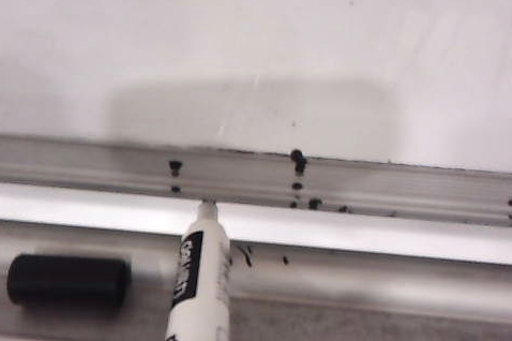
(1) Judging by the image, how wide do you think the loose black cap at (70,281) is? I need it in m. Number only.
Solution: 0.017
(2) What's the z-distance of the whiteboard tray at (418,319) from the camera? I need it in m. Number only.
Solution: 0.144
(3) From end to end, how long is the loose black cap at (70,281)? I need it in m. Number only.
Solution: 0.035
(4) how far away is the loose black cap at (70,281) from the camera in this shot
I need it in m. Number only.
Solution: 0.143
